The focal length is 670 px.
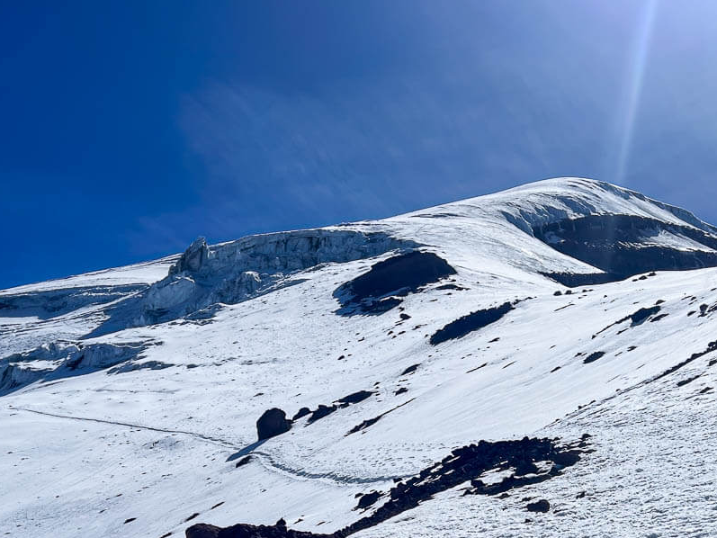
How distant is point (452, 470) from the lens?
1913 centimetres

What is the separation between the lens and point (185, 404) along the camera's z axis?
53.9 meters

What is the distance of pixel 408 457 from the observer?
77.8 ft

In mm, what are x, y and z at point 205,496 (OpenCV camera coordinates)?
(-6754, 10180, 28946)

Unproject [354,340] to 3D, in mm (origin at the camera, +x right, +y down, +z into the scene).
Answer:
(-279, 7533, 66900)

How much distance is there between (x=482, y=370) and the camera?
124 feet

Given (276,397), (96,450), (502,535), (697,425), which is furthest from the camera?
(276,397)

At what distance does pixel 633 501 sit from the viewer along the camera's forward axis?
39.7 feet

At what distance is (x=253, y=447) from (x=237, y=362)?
33.9m

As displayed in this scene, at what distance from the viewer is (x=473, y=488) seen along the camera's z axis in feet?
52.7

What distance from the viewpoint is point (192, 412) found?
5052cm

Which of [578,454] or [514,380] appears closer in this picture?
[578,454]

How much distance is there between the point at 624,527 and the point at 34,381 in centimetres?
8046

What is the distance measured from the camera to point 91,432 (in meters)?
48.4

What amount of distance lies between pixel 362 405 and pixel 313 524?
20.4m

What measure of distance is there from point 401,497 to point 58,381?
222 ft

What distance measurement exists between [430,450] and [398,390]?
16.5 m

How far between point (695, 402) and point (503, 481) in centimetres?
614

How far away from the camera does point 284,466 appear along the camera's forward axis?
29.5m

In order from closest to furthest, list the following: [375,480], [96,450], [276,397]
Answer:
[375,480] < [96,450] < [276,397]

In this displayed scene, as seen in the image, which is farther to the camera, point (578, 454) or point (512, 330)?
point (512, 330)

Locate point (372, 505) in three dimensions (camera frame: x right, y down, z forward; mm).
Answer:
(428, 6976, 18825)

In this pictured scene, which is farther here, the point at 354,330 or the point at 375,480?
the point at 354,330
